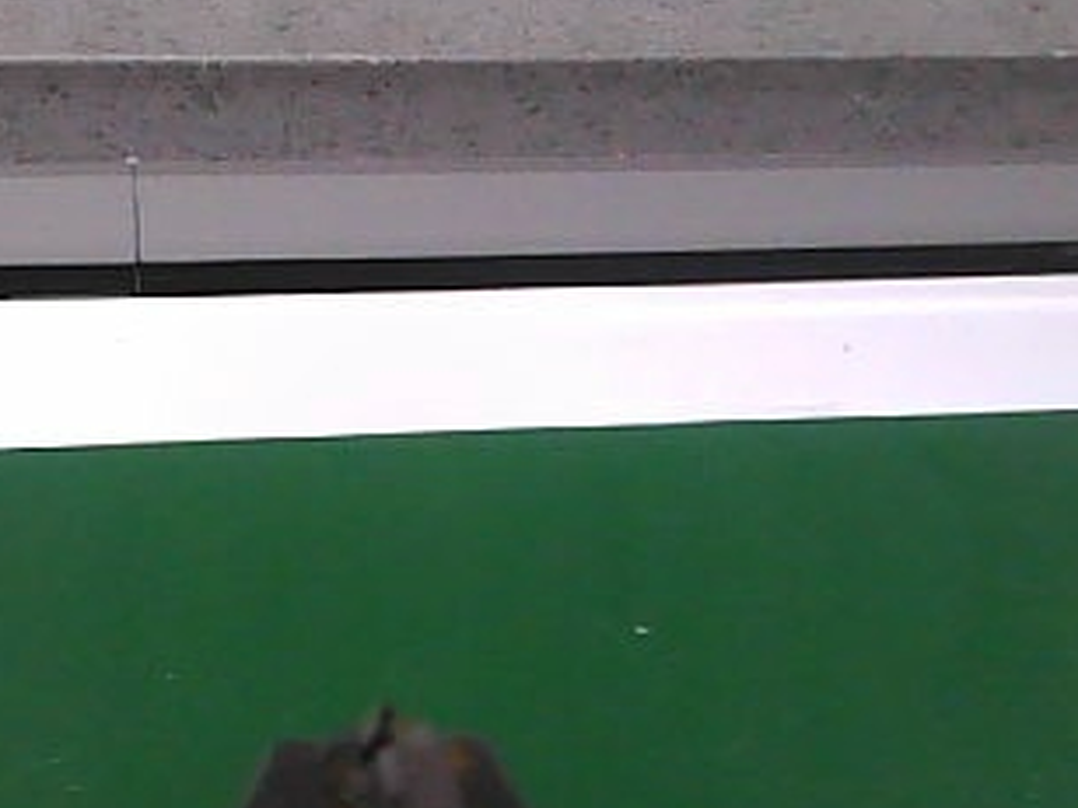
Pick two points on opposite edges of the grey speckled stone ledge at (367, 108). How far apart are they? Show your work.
Real size ≈ 3.3 cm
Opposite edges: (367, 65), (367, 160)
Size in pixels = 160 - 65 = 95 px
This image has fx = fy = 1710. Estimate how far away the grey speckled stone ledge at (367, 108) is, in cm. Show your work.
Distance = focal length * real size / size in pixels = 1710 * 3.3 / 95 = 59.4 cm
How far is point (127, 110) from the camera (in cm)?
56.7
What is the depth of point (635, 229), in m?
0.634
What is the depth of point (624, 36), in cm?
58.4
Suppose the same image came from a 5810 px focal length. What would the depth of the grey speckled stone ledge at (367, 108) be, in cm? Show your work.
Distance = focal length * real size / size in pixels = 5810 * 3.3 / 95 = 201.8 cm
